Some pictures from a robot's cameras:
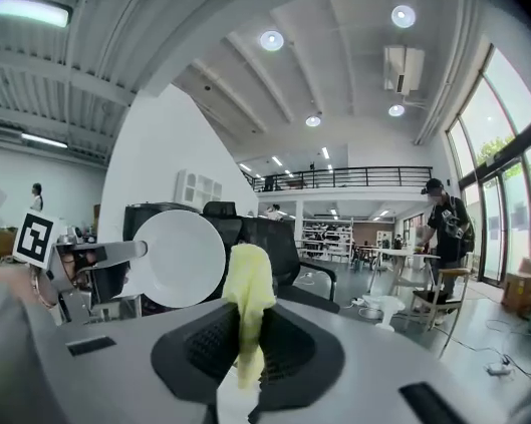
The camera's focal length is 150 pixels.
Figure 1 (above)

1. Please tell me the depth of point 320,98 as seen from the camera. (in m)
4.75 m.
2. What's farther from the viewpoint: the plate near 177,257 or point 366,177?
Point 366,177.
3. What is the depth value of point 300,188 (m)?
6.37 m.
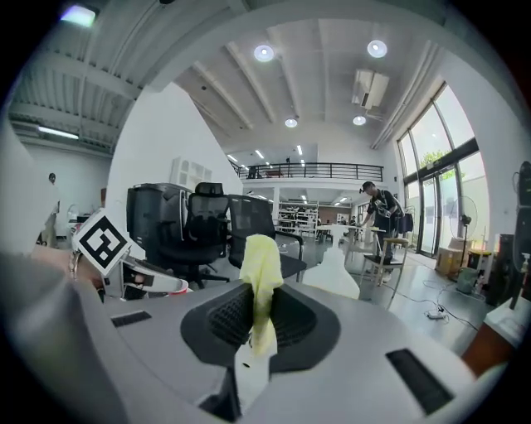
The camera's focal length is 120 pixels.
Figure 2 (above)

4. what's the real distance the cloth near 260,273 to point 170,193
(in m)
1.48 m.
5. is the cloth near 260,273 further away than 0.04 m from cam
Yes.
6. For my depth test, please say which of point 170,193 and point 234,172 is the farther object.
Point 234,172.
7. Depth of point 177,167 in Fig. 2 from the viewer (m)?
2.16 m.
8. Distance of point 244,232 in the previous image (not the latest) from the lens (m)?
1.04 m.
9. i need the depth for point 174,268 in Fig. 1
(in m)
0.20 m.
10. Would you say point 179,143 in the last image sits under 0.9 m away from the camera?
No.
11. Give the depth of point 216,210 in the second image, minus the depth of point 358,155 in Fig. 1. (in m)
-3.90 m.
